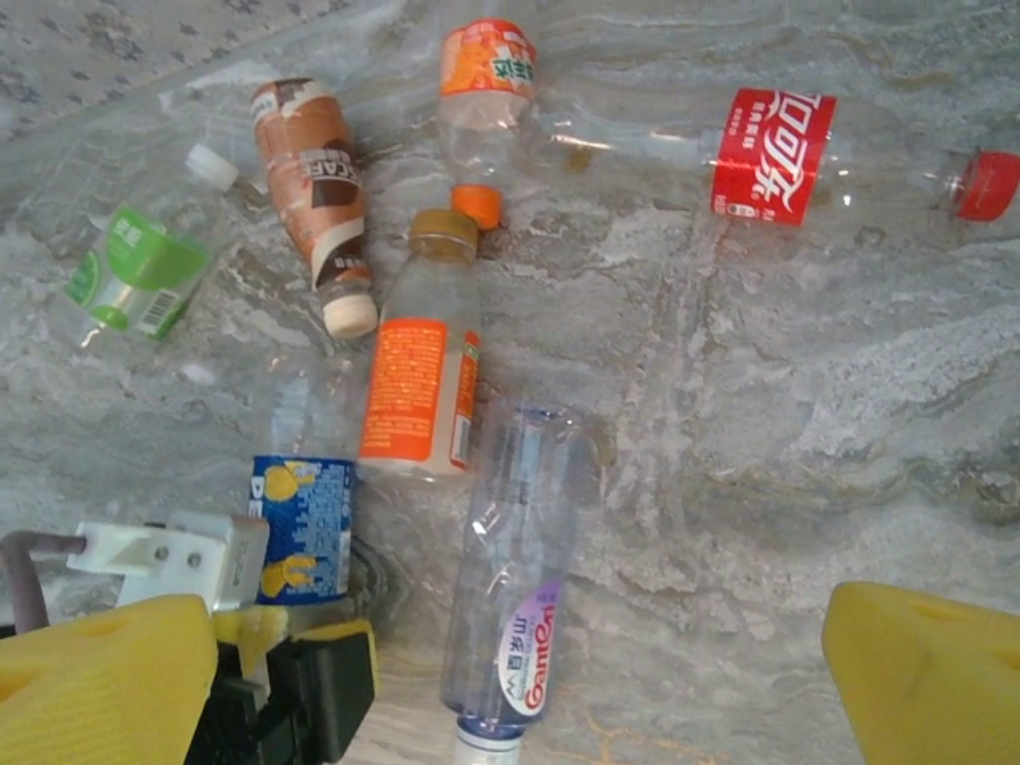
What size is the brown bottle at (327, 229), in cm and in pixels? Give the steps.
Physical span ≈ 16.5 cm
Opposite edges: (288, 80), (355, 335)
Span in the image = √((355 − 288)² + (335 − 80)²) = 264 px
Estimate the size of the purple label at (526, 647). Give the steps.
Physical span ≈ 5.3 cm
Opposite edges: (518, 711), (533, 594)
Span in the image = √((533 − 518)² + (711 − 594)²) = 118 px
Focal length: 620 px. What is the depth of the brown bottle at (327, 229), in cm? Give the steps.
Distance = focal length × physical span / span in the image = 620 × 16.5 / 264 = 38.8 cm
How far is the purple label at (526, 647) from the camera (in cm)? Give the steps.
Distance = focal length × physical span / span in the image = 620 × 5.3 / 118 = 27.8 cm
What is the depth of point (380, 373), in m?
0.329
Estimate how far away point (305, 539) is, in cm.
32.1
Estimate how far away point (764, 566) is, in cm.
30.8
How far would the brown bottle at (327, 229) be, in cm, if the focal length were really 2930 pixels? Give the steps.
Distance = focal length × physical span / span in the image = 2930 × 16.5 / 264 = 183.1 cm
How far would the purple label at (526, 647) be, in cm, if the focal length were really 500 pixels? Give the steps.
Distance = focal length × physical span / span in the image = 500 × 5.3 / 118 = 22.5 cm
